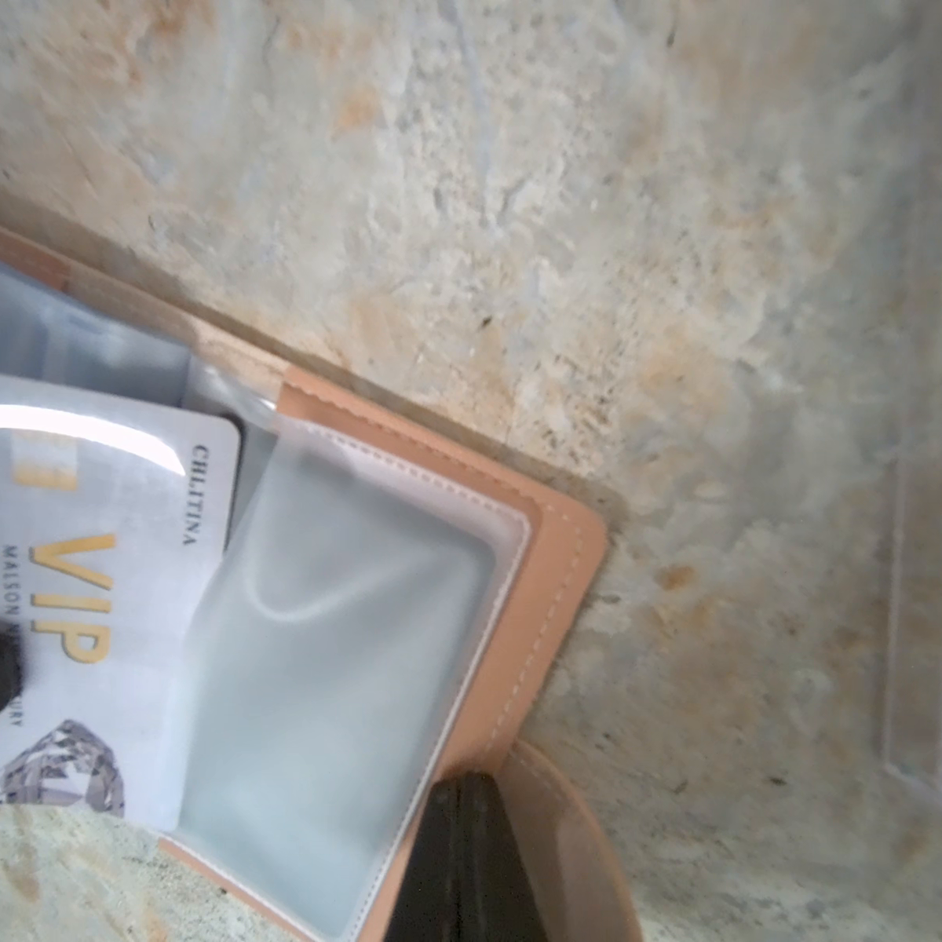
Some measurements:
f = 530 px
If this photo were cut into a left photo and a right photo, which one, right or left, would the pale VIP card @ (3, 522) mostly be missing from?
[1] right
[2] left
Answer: 1
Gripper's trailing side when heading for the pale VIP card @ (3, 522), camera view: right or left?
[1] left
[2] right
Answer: 2
